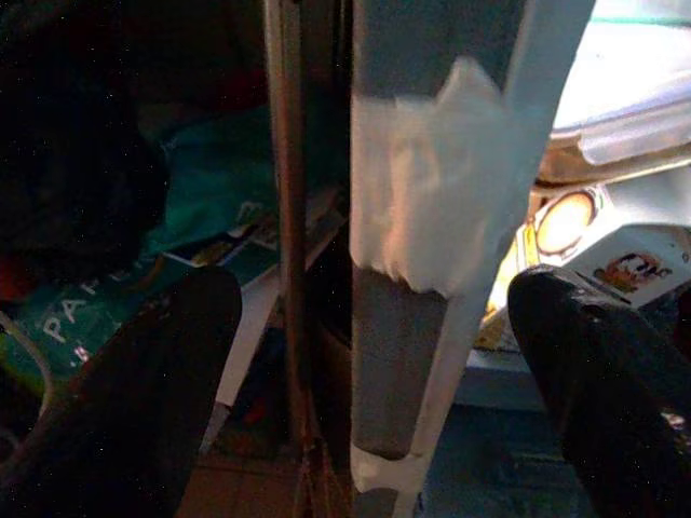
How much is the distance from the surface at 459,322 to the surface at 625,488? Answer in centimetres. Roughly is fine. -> ~5 centimetres
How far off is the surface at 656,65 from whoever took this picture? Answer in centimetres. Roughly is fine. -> ~24 centimetres
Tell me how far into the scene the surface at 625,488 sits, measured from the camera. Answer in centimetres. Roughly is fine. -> ~6 centimetres
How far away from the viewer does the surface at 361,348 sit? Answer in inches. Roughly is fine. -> ~5 inches
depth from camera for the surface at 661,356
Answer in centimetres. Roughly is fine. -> ~6 centimetres
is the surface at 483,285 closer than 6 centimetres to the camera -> No
